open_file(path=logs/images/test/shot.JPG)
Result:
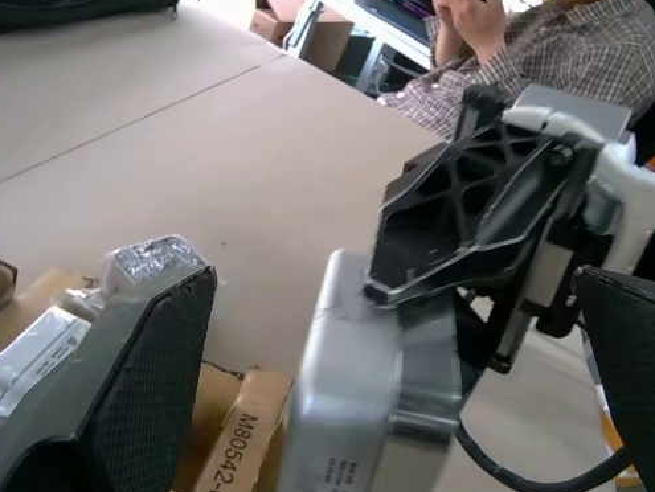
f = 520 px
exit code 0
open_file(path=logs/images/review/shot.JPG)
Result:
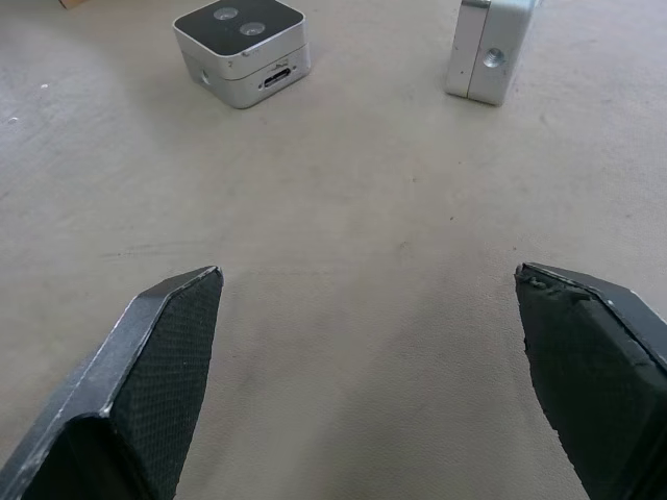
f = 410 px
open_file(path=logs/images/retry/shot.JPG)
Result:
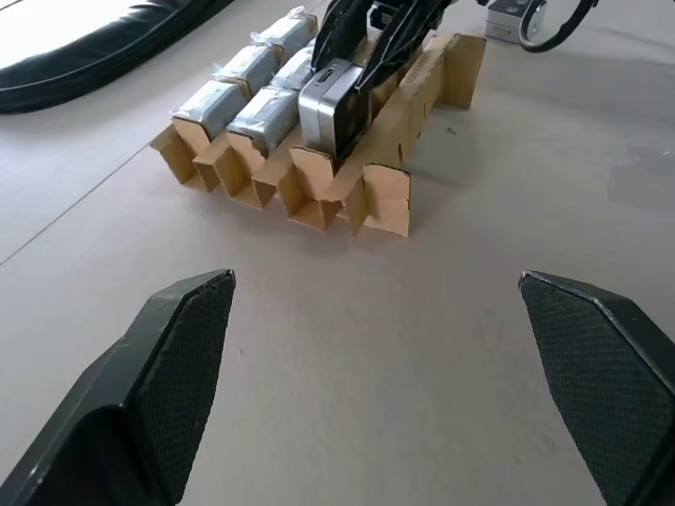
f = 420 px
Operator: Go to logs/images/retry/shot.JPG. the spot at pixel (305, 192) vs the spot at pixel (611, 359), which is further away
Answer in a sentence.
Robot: Seen from the camera, of the spot at pixel (305, 192) and the spot at pixel (611, 359) the further one is the spot at pixel (305, 192).
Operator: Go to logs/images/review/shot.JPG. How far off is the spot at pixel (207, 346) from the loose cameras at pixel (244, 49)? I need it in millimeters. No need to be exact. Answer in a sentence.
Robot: The segment joining the loose cameras at pixel (244, 49) and the spot at pixel (207, 346) has a length of 117 millimetres.
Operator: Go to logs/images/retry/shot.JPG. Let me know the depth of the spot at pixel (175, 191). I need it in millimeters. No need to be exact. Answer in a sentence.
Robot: The z-distance from the camera to the spot at pixel (175, 191) is 261 millimetres.
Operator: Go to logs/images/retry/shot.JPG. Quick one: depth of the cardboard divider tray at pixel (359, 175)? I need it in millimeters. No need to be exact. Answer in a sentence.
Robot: The cardboard divider tray at pixel (359, 175) sits 223 millimetres from the camera.
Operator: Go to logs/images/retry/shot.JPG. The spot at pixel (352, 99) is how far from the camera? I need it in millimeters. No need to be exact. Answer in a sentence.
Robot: The camera is separated from the spot at pixel (352, 99) by 224 millimetres.
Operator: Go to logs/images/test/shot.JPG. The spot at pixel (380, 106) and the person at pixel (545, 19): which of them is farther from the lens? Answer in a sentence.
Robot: Out of the spot at pixel (380, 106) and the person at pixel (545, 19), the one further from the camera is the person at pixel (545, 19).
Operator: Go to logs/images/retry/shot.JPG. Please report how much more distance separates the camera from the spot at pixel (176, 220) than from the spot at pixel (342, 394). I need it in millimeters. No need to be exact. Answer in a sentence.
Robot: The front-to-back separation from the spot at pixel (342, 394) back to the spot at pixel (176, 220) is 73 millimetres.
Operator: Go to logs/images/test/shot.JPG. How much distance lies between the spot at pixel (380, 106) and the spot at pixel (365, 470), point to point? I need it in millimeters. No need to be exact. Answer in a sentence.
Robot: The spot at pixel (365, 470) lies at a distance from the spot at pixel (380, 106) of about 643 millimetres.
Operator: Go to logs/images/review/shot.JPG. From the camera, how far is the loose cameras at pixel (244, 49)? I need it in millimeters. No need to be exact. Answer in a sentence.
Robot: The depth of the loose cameras at pixel (244, 49) is 155 millimetres.
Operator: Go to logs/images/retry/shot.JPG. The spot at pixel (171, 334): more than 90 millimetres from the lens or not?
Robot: No
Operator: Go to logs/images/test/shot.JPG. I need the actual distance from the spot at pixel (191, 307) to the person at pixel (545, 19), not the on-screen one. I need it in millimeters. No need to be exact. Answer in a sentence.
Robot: From the spot at pixel (191, 307) to the person at pixel (545, 19) it is 998 millimetres.
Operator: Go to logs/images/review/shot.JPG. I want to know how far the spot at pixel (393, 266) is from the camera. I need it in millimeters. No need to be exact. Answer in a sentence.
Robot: The distance from the camera to the spot at pixel (393, 266) comes out to 120 millimetres.
